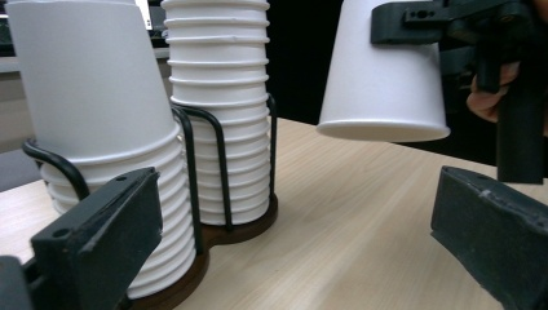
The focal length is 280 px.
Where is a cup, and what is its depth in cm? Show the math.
Location: (383, 100)
Opposite edges: (329, 67), (439, 74)
Apparent span = sqrt((439 - 329)^2 + (74 - 67)^2) = 110 px
Real span ≈ 6.9 cm
Depth = focal length * real span / apparent span = 280 * 6.9 / 110 = 17.6 cm
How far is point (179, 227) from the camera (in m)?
0.206
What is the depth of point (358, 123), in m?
0.172
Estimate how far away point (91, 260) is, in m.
0.058
